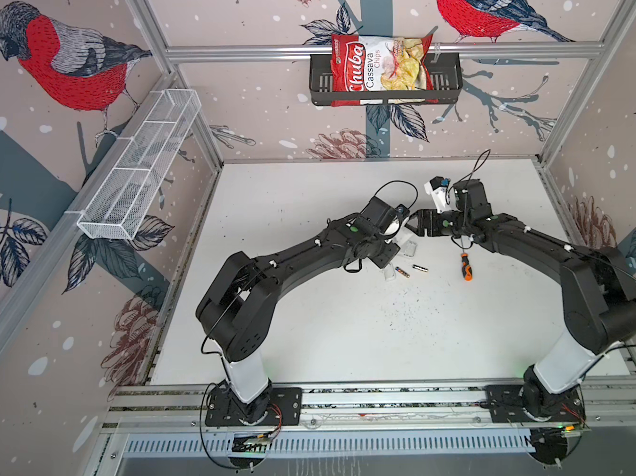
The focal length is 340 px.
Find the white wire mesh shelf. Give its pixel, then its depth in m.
(118, 206), 0.718 m
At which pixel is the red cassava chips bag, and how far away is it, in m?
(360, 62), 0.885 m
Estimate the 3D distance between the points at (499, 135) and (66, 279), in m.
1.238
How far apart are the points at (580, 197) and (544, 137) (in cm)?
25.4
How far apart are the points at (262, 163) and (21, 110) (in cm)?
68.7
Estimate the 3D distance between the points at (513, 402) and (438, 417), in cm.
16.6
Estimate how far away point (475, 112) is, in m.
1.148
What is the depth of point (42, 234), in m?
0.611
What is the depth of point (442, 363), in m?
0.816
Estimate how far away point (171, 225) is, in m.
1.005
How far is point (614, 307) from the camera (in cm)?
48.4
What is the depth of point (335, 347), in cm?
84.2
